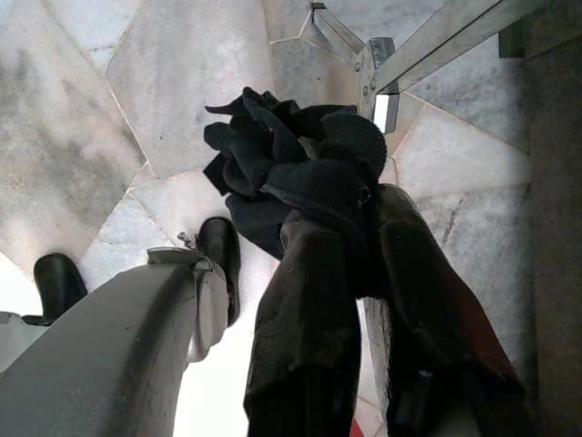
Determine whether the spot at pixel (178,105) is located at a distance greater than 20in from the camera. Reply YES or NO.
YES.

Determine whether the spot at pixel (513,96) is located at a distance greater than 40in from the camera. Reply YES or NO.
NO.

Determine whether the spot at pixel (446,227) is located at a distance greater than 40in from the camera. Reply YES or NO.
NO.

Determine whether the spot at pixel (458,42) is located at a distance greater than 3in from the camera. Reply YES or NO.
YES.

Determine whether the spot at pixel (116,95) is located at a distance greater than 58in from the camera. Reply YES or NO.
NO.

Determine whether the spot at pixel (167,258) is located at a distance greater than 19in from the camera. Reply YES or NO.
NO.

